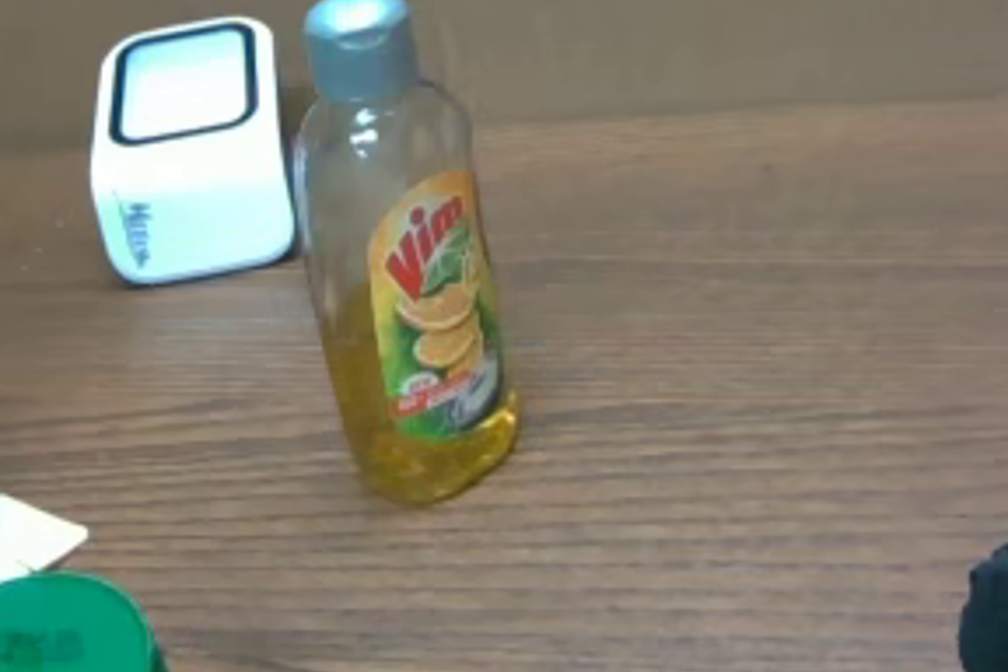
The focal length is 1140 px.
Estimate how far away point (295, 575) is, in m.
0.352
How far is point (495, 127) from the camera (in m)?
0.640
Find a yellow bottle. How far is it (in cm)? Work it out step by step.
Position in the image: (383, 148)
Edges: (305, 260), (481, 229)
Size in pixels = sqrt((481 - 305)**2 + (260 - 229)**2) = 179 px
Real size ~ 5.5 cm
Distance from the camera = focal length * real size / size in pixels = 1140 * 5.5 / 179 = 35.0 cm
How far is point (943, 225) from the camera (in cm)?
47.0
